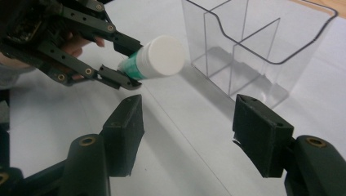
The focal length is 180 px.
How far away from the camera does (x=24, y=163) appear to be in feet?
0.727

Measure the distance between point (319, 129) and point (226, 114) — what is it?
93 millimetres

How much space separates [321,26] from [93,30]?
0.199m

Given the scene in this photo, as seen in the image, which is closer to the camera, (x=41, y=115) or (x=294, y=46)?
(x=294, y=46)

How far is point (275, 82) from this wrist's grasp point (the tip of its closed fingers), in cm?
8.8

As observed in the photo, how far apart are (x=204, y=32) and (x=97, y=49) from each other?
236mm

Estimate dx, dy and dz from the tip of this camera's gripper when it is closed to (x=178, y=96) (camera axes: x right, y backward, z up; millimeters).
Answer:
(-1, -127, 8)

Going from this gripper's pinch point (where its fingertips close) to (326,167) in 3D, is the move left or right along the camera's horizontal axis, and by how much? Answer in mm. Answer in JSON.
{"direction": "right", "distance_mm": 36}

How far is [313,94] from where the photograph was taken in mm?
204

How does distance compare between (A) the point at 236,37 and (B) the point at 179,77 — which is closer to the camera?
(A) the point at 236,37

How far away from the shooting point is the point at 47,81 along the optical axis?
0.306 m

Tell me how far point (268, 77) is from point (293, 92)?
0.315 feet

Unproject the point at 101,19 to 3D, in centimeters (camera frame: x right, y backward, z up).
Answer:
(-6.8, -16.7, 7.4)

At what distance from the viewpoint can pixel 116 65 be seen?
303mm

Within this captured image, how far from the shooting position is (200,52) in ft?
0.730

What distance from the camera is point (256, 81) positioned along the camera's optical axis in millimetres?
163

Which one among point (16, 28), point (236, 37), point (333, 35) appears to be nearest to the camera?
point (16, 28)

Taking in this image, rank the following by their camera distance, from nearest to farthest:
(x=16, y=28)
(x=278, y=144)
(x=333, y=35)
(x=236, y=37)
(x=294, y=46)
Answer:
(x=278, y=144) → (x=16, y=28) → (x=294, y=46) → (x=236, y=37) → (x=333, y=35)

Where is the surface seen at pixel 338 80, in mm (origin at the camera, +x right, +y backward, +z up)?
(196, -209, 21)

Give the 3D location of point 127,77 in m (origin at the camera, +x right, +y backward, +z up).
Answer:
(-0.043, -0.168, 0.019)

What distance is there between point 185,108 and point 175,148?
2.10 inches

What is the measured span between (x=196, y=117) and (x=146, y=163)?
0.077 metres

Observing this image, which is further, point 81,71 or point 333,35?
point 333,35

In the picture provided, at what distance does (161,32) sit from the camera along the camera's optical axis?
33.4cm

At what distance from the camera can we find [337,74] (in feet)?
0.699

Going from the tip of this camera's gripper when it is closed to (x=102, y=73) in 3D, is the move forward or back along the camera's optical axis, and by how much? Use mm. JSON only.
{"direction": "forward", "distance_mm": 49}

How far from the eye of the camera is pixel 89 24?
0.163 metres
